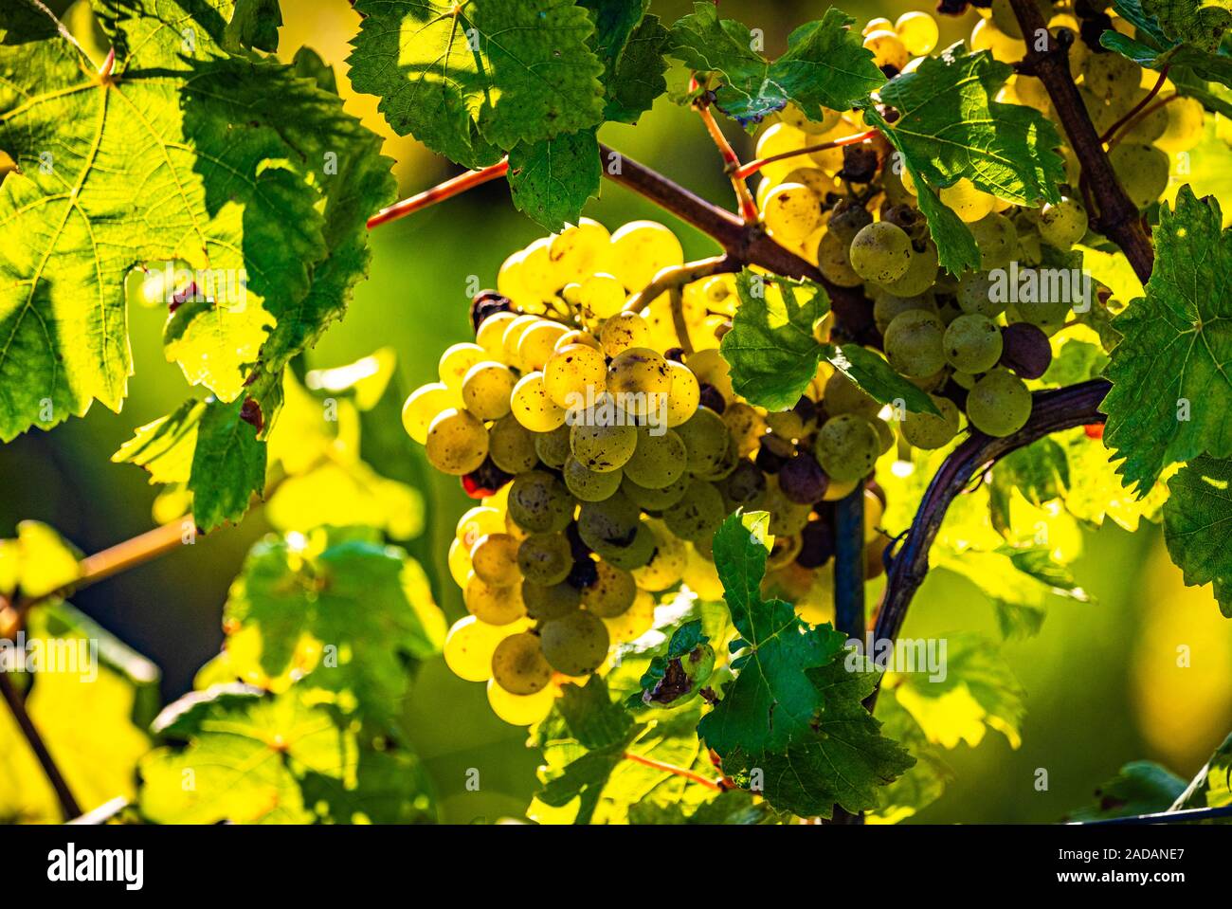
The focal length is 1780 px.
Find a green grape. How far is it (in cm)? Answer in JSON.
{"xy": [641, 253], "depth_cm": 41.5}
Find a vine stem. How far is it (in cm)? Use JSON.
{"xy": [957, 481], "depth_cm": 38.3}
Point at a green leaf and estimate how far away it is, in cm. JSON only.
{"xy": [332, 617], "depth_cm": 53.6}
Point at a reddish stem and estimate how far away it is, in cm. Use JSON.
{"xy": [440, 192], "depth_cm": 39.6}
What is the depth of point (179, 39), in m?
0.363
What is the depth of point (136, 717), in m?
0.592
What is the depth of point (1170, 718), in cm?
71.1
